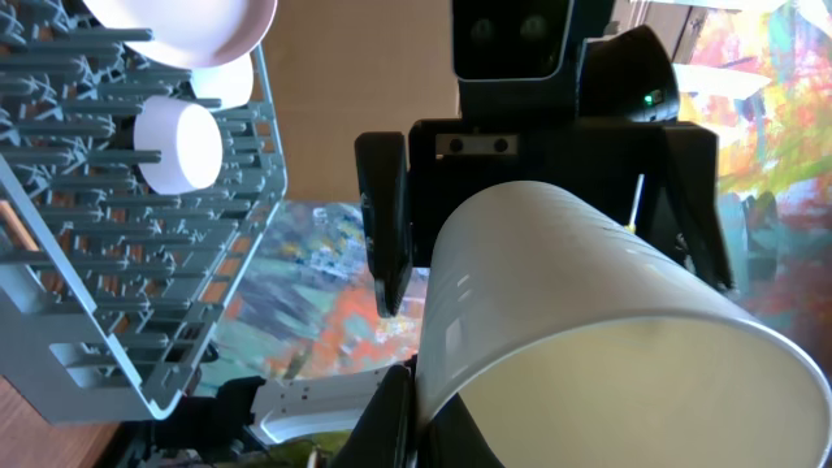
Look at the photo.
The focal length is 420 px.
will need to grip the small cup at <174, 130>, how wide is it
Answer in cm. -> 9.7 cm
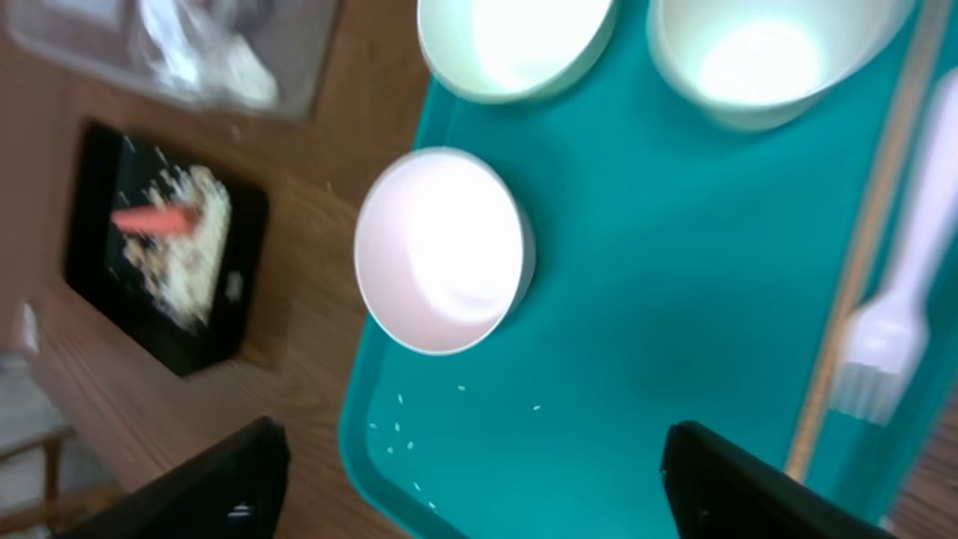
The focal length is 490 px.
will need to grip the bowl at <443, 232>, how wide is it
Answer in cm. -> 11.4 cm
